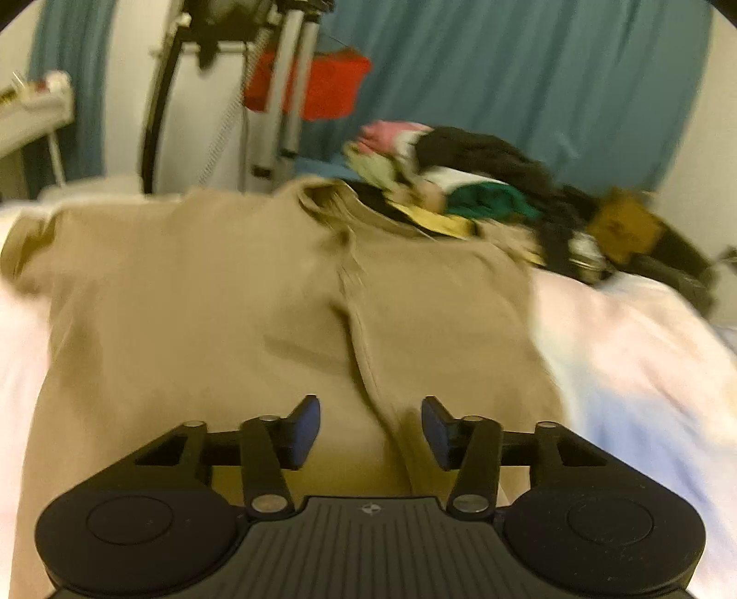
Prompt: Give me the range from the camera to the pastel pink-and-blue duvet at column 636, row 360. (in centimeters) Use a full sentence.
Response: The pastel pink-and-blue duvet at column 636, row 360 lies at roughly 32.0 cm from the camera.

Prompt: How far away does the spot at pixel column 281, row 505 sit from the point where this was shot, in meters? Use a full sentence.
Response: In camera coordinates, the spot at pixel column 281, row 505 has a depth of 0.062 m.

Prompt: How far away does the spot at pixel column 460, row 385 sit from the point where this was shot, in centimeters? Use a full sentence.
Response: Seen from the camera, the spot at pixel column 460, row 385 lies at a depth of 19.2 cm.

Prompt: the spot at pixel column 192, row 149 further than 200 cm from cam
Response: No.

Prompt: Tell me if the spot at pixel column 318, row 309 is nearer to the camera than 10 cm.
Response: No.

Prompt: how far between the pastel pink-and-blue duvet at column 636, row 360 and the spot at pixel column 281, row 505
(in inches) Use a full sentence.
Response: The Euclidean distance from the pastel pink-and-blue duvet at column 636, row 360 to the spot at pixel column 281, row 505 measures 16.5 in.

